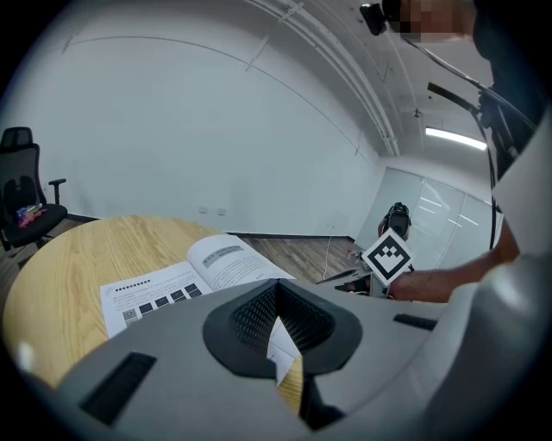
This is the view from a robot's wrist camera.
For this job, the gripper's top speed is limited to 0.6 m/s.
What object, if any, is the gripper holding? Nothing clearly visible
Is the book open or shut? Open
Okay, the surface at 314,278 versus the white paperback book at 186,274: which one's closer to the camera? the white paperback book at 186,274
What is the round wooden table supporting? A book with white pages is on the round wooden table.
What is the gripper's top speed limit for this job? The gripper's top speed limit is 0.6 m/s.
